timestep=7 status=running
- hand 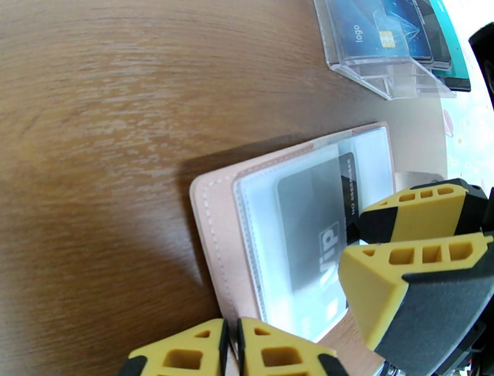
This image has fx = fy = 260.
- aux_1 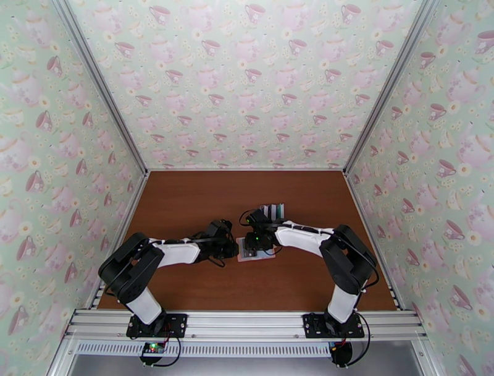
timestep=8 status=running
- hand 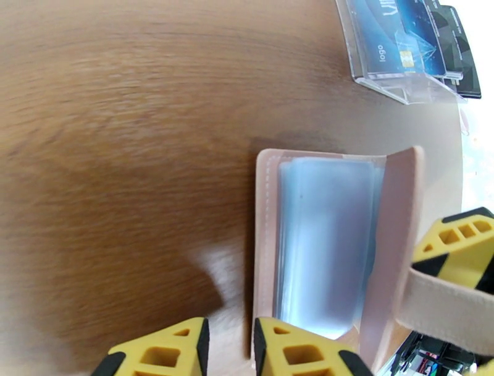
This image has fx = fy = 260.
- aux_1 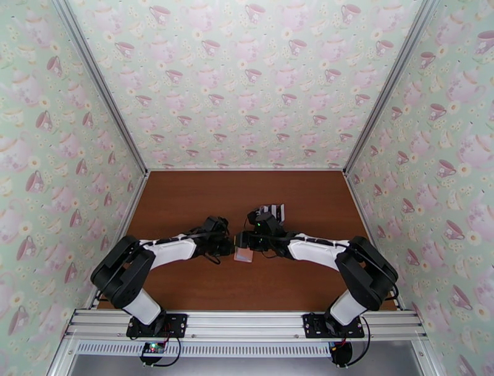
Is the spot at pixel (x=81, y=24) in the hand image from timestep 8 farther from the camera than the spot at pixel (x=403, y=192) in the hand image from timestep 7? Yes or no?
no
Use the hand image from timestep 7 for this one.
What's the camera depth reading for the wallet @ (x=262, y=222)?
about 8.7 cm
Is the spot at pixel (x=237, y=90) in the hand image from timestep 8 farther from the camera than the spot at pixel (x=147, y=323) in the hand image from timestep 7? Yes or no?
yes
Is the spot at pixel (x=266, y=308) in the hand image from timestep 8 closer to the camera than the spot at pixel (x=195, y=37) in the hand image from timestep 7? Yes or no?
no
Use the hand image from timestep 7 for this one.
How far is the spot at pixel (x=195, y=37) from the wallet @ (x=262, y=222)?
about 6.8 cm
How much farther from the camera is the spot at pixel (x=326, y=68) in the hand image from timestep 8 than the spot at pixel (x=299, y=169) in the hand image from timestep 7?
2.0 cm
